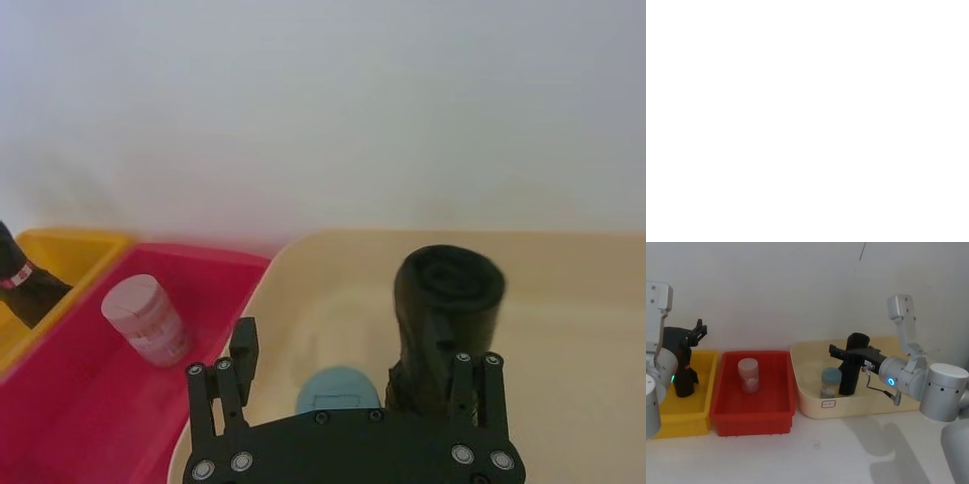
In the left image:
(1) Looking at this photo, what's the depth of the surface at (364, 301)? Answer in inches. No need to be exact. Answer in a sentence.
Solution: The surface at (364, 301) is at a depth of 15 in.
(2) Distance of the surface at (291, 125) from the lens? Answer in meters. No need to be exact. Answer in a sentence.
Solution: Looking through the camera, the surface at (291, 125) is about 0.30 m away.
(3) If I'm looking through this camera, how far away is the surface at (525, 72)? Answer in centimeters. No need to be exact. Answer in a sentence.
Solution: The depth of the surface at (525, 72) is 23 cm.
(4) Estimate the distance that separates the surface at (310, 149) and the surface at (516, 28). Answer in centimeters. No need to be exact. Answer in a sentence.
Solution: In the real scene, the surface at (310, 149) and the surface at (516, 28) are separated by 16 cm, point to point.
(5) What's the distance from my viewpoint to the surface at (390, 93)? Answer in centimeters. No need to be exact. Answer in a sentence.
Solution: Measured from the camera, the surface at (390, 93) is 26 cm away.
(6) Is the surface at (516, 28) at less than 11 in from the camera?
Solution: Yes
